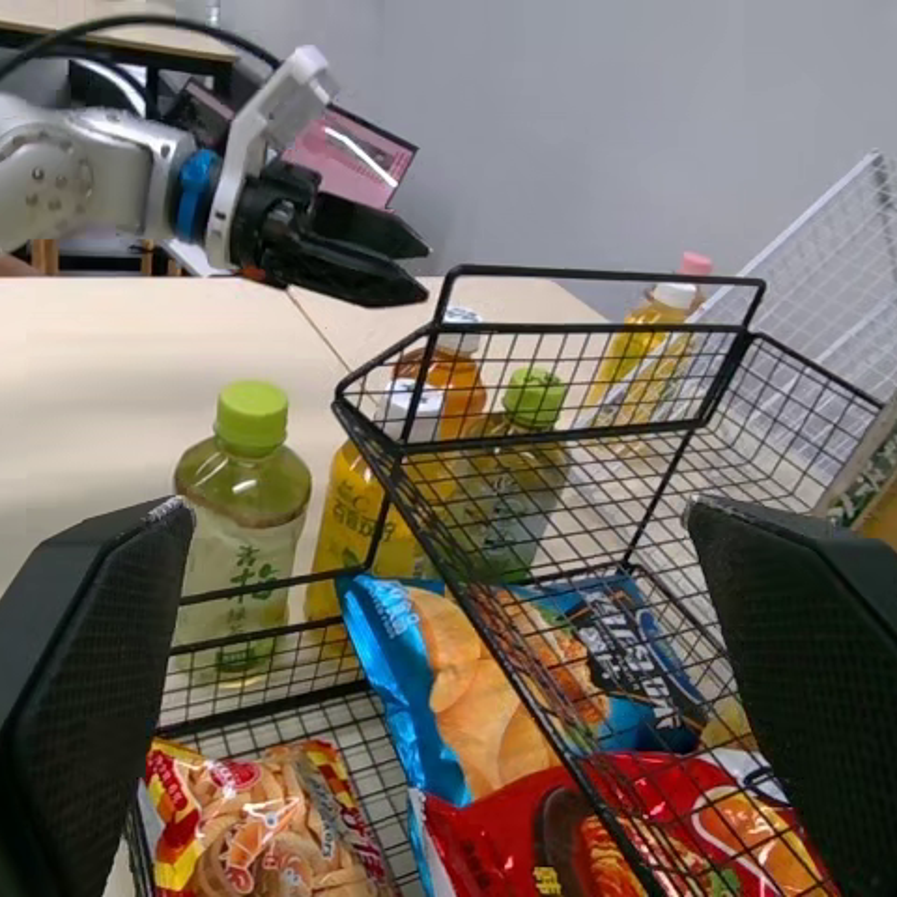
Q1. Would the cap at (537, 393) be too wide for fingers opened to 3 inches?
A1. No.

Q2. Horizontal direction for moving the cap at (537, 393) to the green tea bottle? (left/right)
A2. Left.

